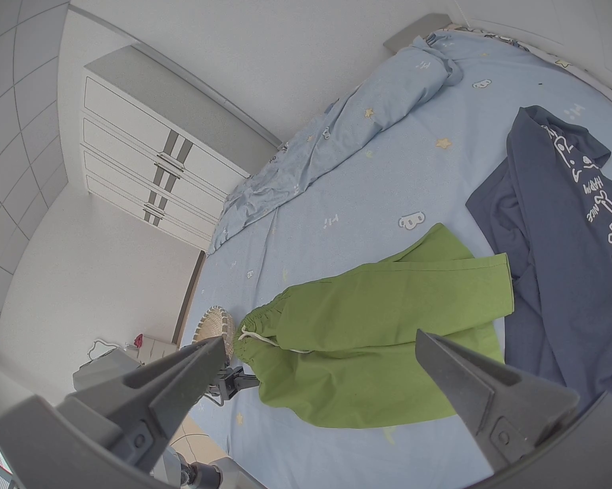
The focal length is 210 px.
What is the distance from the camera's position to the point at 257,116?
1523mm

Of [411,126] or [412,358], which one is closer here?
[412,358]

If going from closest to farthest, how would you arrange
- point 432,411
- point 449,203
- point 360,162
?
point 432,411 → point 449,203 → point 360,162

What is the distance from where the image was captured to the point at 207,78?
124.3 cm

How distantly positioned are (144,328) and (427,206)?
3.675m

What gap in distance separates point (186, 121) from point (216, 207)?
2.620 ft

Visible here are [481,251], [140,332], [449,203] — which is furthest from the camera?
[140,332]

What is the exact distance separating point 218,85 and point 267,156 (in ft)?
2.352

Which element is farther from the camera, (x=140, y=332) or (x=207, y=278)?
(x=140, y=332)

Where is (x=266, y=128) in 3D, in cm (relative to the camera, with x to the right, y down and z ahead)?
(-34.8, -100.6, 162.2)

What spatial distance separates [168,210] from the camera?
1871mm

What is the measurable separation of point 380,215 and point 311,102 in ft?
4.655

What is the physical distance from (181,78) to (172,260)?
2.640 meters

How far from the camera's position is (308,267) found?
1.742 ft

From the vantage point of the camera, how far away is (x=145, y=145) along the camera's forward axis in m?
1.219

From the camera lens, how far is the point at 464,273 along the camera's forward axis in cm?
23.1

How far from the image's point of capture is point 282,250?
0.666 meters

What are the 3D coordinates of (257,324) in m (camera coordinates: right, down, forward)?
(-0.108, 0.178, 0.436)

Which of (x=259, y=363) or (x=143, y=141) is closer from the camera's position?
(x=259, y=363)

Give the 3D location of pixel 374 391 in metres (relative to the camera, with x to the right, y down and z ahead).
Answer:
(0.104, 0.228, 0.267)

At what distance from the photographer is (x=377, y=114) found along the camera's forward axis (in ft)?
1.705

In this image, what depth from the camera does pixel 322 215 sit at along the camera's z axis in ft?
1.919

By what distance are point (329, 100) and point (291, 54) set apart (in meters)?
0.444
